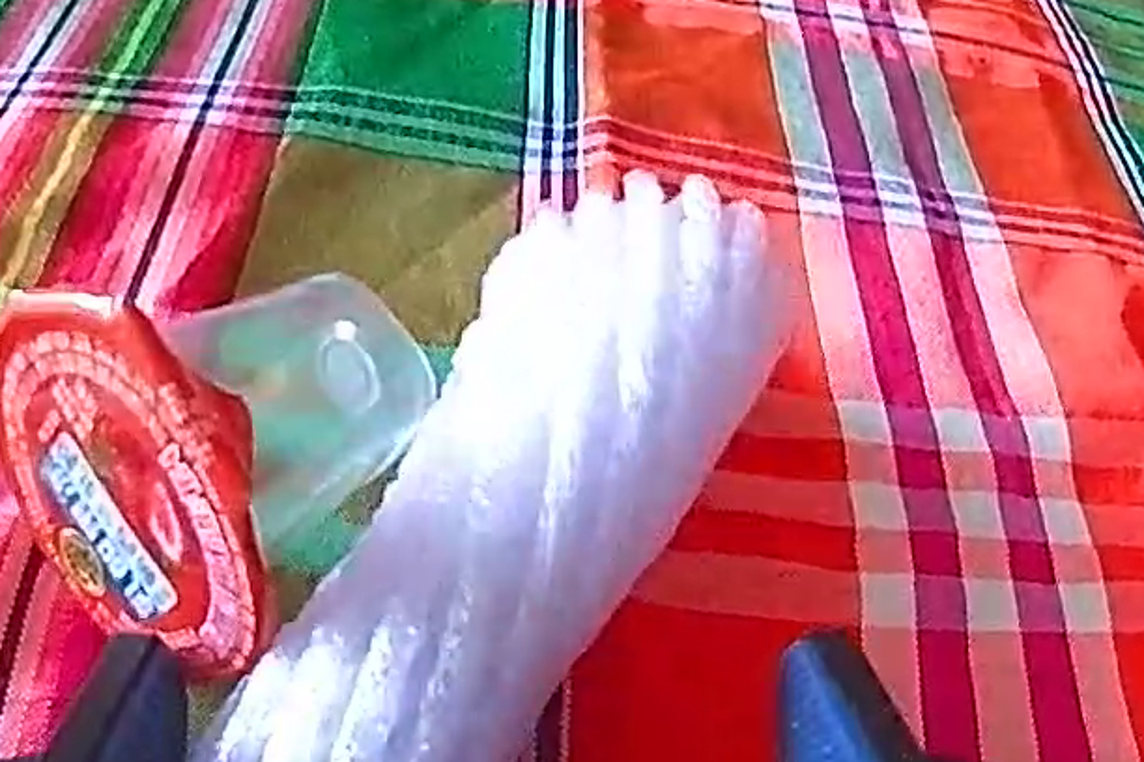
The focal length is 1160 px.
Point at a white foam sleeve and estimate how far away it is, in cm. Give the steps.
Position in the image: (610, 361)
Edge pixels: (368, 526), (579, 654)
Span in pixels = sqrt((579 - 368)^2 + (654 - 526)^2) = 247 px
True span: about 2.7 cm
Depth = focal length * true span / span in pixels = 1160 * 2.7 / 247 = 12.7 cm
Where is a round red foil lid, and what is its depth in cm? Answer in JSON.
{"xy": [122, 454], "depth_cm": 11.5}
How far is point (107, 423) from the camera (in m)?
0.114
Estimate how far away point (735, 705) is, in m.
0.139
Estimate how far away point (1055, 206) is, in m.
0.215
